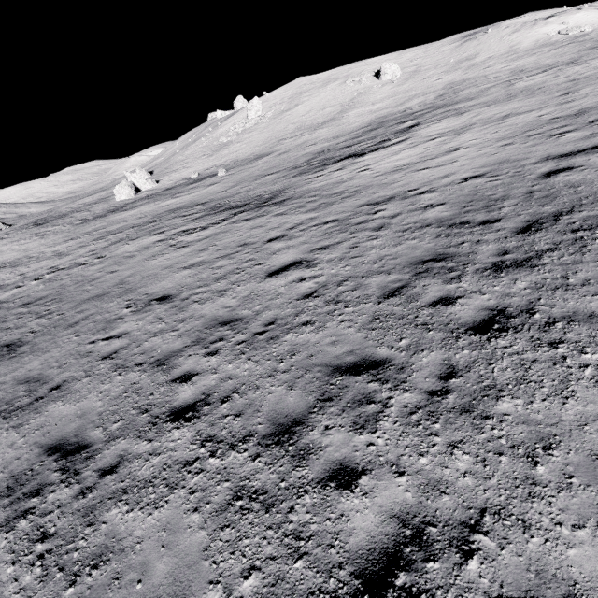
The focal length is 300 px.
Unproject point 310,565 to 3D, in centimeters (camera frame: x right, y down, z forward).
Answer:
(13, 289, 324)

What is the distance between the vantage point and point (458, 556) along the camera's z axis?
2.98 meters

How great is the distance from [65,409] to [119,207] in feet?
121

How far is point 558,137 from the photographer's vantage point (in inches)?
516

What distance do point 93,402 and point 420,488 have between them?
689 centimetres

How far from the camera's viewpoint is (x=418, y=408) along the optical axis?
442 centimetres

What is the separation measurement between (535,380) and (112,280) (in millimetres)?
15718

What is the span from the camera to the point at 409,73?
4653 centimetres

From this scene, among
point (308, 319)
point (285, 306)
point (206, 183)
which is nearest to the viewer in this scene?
point (308, 319)

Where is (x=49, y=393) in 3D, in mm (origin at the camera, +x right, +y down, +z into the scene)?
(-6345, 2407, 7590)

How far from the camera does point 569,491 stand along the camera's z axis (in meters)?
3.15

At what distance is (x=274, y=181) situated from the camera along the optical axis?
2278 cm

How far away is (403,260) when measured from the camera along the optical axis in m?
8.20

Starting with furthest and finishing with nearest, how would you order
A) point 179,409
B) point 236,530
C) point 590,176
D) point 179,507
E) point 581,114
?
point 581,114
point 590,176
point 179,409
point 179,507
point 236,530

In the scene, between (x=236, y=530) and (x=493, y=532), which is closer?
(x=493, y=532)

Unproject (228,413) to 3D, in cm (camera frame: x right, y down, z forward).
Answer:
(-127, 206, 538)

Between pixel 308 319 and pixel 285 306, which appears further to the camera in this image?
pixel 285 306

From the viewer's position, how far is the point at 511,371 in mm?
4500

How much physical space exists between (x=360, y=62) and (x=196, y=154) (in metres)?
36.9

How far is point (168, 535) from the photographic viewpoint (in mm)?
3916

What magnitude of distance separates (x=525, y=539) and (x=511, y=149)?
15897 mm

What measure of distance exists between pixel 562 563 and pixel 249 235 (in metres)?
13.2

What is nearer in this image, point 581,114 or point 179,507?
point 179,507
